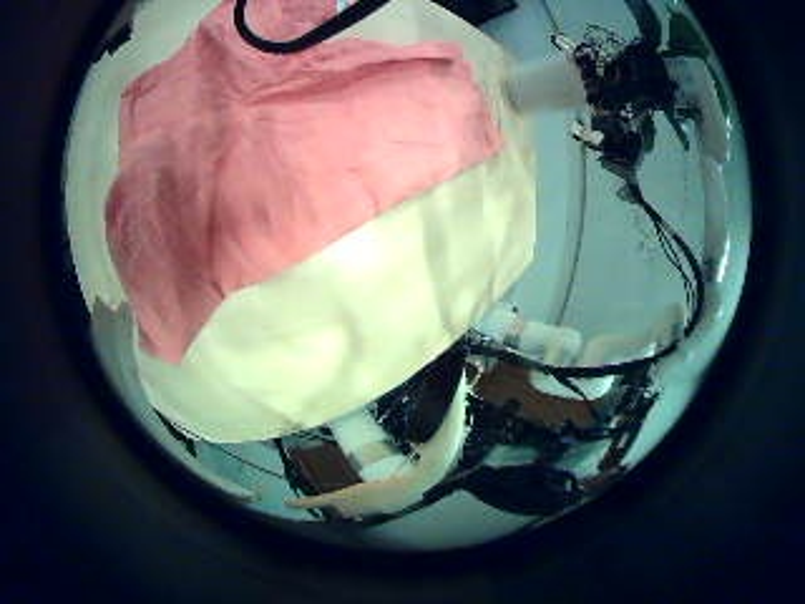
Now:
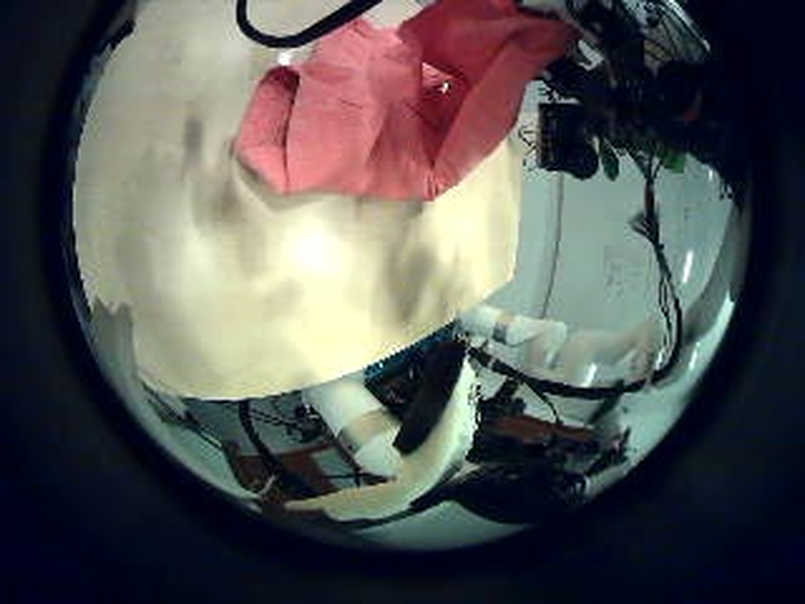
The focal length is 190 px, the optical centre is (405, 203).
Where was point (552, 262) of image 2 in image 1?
[577, 225]
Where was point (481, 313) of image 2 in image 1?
[496, 317]
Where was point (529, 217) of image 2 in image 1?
[548, 176]
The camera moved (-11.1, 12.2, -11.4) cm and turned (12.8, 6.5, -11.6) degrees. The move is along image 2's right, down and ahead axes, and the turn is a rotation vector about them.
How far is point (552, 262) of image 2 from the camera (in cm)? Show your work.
Match in image 1: (577, 225)
Lens distortion: too large to triangulate
Depth ≈ 97.0 cm
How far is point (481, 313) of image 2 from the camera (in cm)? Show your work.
Match in image 1: (496, 317)
Lens distortion: too large to triangulate
Depth ≈ 49.7 cm
